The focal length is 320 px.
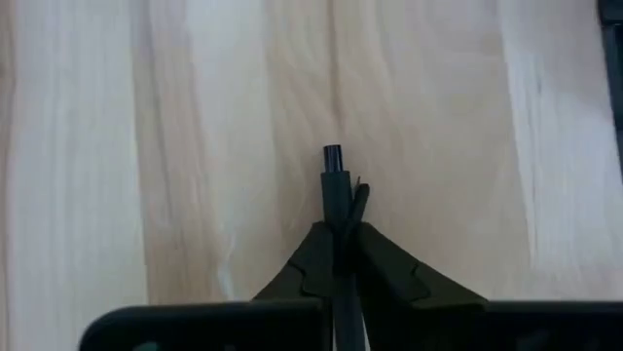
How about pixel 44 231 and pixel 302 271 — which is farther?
pixel 44 231

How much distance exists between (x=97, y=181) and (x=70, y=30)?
47 millimetres

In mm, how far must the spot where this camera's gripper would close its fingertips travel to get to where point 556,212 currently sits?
77

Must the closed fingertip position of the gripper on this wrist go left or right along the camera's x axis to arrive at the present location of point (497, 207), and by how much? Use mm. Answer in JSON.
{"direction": "right", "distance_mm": 54}

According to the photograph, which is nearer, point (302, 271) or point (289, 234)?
point (302, 271)

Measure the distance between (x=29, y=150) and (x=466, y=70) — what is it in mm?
142

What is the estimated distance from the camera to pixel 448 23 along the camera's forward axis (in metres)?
0.108

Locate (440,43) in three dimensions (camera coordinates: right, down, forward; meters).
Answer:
(0.043, -0.046, 0.107)

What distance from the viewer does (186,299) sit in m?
0.098

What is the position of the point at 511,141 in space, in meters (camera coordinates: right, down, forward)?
(0.069, -0.013, 0.110)

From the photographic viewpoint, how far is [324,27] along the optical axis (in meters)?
0.103

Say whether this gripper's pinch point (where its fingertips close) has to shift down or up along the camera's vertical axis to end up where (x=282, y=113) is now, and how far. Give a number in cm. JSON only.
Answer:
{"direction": "up", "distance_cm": 4.0}

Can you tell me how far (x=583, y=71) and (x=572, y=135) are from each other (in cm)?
2.3

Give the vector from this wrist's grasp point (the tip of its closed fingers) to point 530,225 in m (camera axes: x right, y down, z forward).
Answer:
(0.066, -0.003, 0.001)

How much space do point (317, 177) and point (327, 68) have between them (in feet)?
0.118

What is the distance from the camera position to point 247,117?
3.95 inches

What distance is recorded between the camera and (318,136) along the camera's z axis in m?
0.103

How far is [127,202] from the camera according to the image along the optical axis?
0.096 metres

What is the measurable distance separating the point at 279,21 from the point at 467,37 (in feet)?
0.213

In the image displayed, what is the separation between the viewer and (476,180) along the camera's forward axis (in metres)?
0.108

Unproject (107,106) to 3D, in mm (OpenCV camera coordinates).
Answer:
(-63, -22, 96)

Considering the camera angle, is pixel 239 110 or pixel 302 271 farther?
pixel 239 110

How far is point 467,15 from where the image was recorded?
109 mm

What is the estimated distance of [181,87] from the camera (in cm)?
9.8

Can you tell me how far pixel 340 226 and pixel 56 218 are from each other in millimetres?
86
